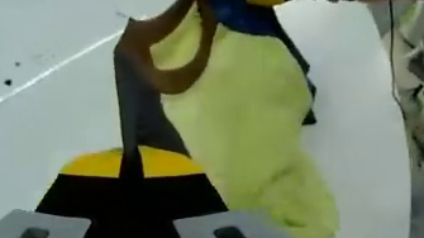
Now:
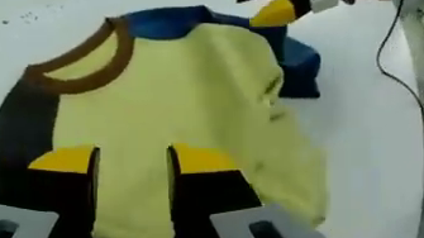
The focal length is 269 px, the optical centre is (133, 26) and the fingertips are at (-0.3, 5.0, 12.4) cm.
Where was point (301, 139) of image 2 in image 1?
[306, 164]
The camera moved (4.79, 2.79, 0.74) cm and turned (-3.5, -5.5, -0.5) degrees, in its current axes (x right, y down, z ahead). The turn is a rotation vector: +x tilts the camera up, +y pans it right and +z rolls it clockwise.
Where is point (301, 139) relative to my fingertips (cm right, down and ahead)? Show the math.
Match in image 1: (306, 164)
Lens distortion: too large to triangulate
Depth by eye ~ 19.2 cm
Right of the camera ~ 15.2 cm
Down from the camera ~ 10.3 cm
Offset = (right, down, depth) - fingertips = (15.2, 10.3, 19.2) - (-0.3, 5.0, 12.4) = (15.5, 5.3, 6.8) cm
Would the fingertips close on that exact spot? no
